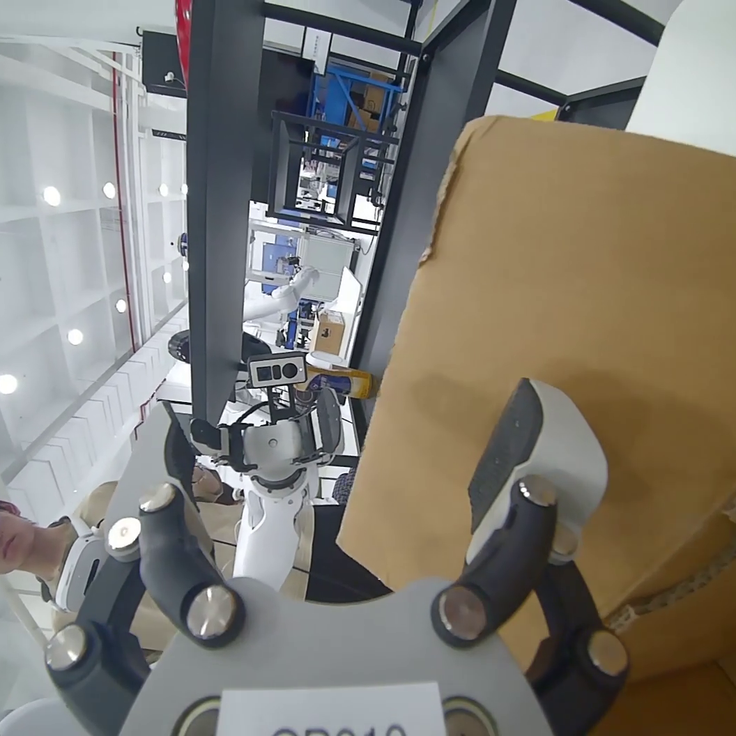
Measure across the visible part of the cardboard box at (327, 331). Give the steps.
Real size ~ 21.4 cm
Endpoints: (324, 351), (331, 311)
Apparent size = sqrt((331 - 324)**2 + (351 - 311)**2) = 41 px
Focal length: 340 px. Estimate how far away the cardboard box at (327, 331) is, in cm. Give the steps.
Distance = focal length * real size / apparent size = 340 * 21.4 / 41 = 177.5 cm
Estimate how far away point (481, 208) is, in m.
0.12
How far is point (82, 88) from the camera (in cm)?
339.4
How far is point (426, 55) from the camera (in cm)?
56.1
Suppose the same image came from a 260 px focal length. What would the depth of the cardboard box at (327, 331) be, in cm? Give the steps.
Distance = focal length * real size / apparent size = 260 * 21.4 / 41 = 135.7 cm
